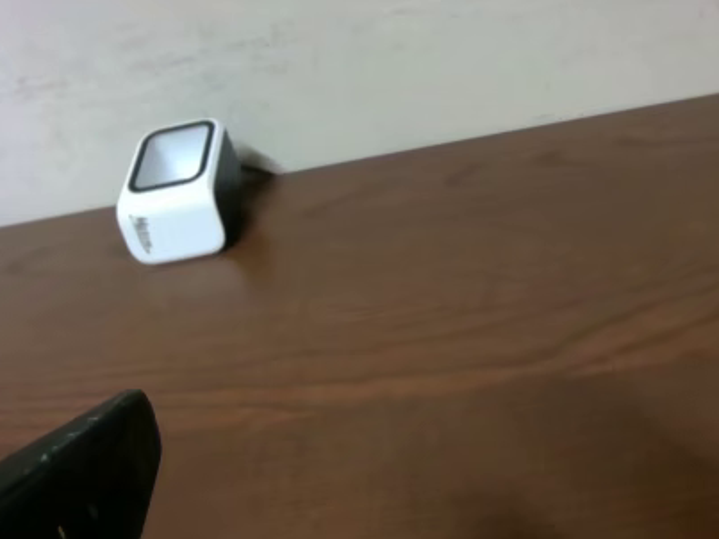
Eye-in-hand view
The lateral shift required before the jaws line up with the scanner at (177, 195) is 216 mm left.
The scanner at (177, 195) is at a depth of 477 mm.
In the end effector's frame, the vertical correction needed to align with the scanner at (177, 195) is 107 mm down.
